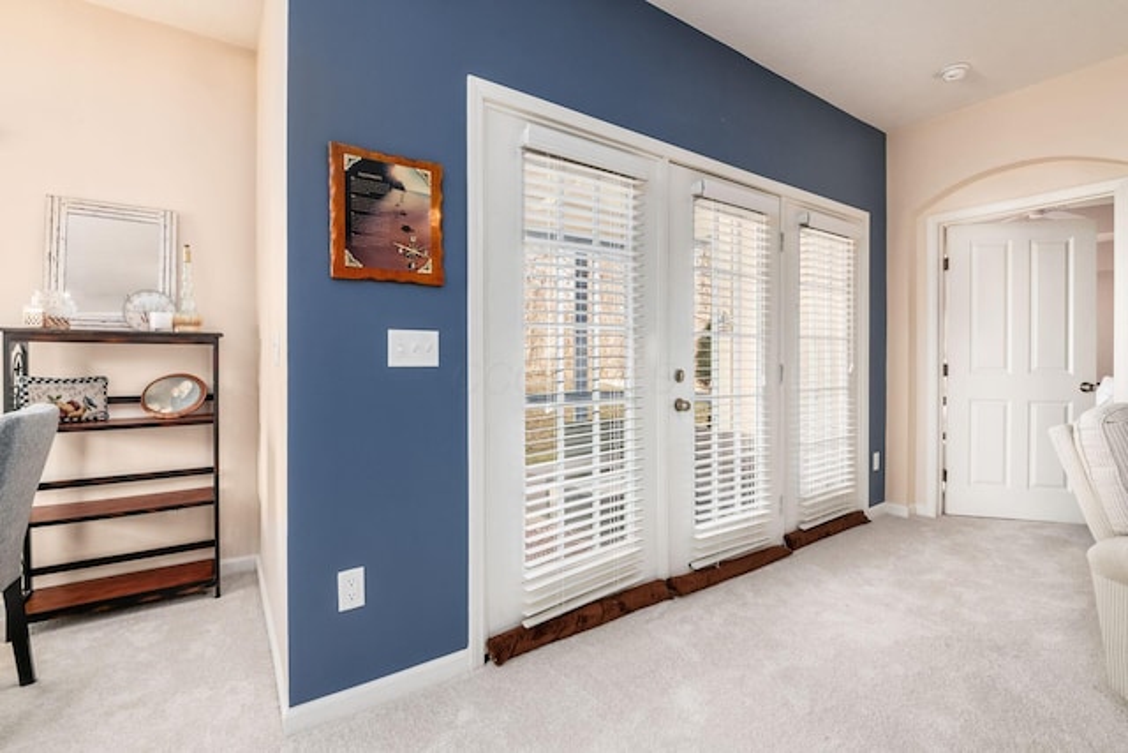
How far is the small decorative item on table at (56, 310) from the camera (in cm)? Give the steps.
Endpoints: (33, 303), (74, 303)
Actual span ≈ 17.2 cm
Span in the image = 74 − 33 = 41 px
Focal length ≈ 540 px
Depth = focal length × actual span / span in the image = 540 × 17.2 / 41 = 226.5 cm
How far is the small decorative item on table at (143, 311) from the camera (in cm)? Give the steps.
Endpoints: (122, 309), (174, 309)
Actual span ≈ 24.2 cm
Span in the image = 174 − 122 = 52 px
Depth = focal length × actual span / span in the image = 540 × 24.2 / 52 = 251.3 cm
